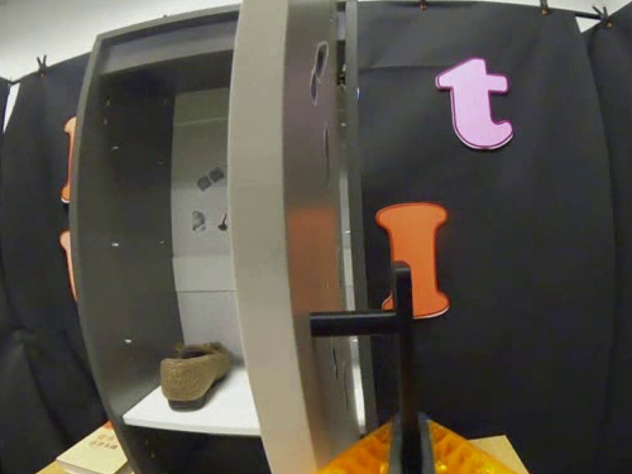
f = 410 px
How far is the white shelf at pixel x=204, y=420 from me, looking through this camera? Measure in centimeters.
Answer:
Approx. 49.0 centimeters.
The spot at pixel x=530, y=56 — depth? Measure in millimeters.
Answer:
Approx. 866 millimeters.
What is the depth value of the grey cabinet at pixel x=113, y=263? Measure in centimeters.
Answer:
Approx. 55.0 centimeters.
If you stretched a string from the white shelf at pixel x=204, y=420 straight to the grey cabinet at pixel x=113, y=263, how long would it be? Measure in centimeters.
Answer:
Approx. 27.6 centimeters.
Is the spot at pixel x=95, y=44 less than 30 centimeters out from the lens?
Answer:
No.
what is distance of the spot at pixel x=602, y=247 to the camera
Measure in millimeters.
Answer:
Approx. 811 millimeters.
